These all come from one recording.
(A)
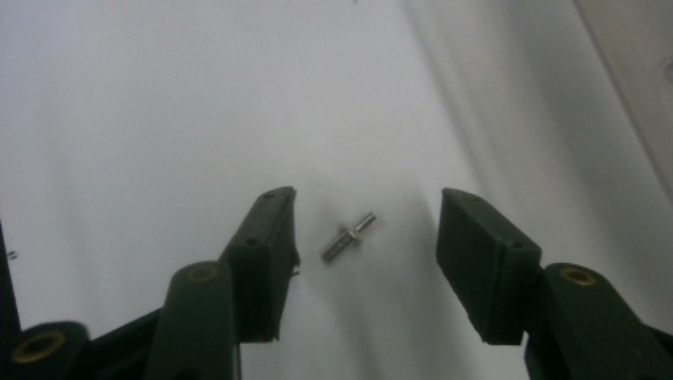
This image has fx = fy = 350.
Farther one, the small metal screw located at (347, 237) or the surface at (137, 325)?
small metal screw located at (347, 237)
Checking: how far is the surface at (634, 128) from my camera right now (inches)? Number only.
4.7
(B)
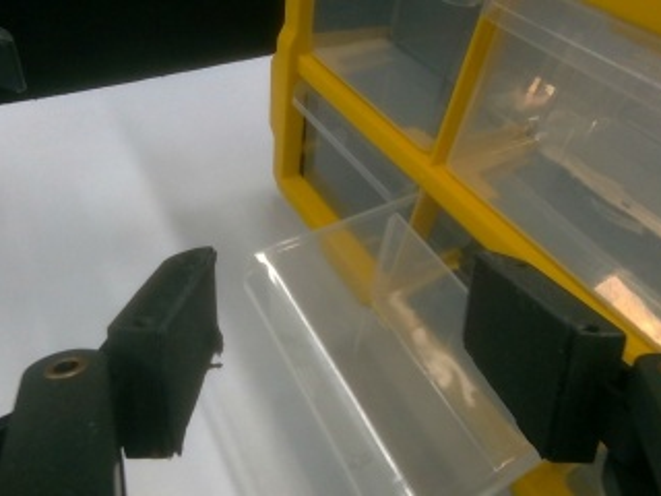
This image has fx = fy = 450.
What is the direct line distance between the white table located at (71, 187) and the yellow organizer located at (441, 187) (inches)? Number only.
11.4
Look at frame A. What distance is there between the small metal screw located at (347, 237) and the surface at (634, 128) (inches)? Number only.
4.2
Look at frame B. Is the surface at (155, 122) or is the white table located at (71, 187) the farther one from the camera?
surface at (155, 122)
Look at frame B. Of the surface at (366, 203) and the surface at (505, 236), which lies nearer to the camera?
surface at (505, 236)
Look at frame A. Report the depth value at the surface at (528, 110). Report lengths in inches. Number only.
4.8
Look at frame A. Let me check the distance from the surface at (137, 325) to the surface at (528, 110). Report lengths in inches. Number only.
5.2
